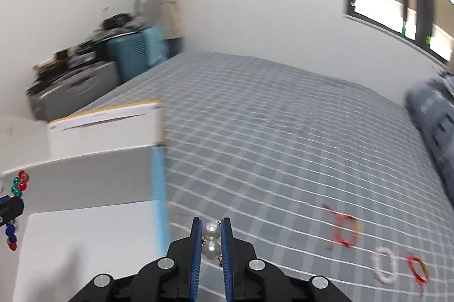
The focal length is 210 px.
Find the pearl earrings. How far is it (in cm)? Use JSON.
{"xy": [211, 239], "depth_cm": 11.5}
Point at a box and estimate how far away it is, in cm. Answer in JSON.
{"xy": [91, 190], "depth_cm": 31.3}
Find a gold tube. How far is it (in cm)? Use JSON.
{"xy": [344, 229], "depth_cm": 31.6}
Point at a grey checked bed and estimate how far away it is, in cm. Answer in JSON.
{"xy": [274, 144], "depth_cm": 51.9}
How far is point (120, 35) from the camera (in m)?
0.822
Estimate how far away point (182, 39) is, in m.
1.133
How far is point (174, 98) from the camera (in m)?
0.733
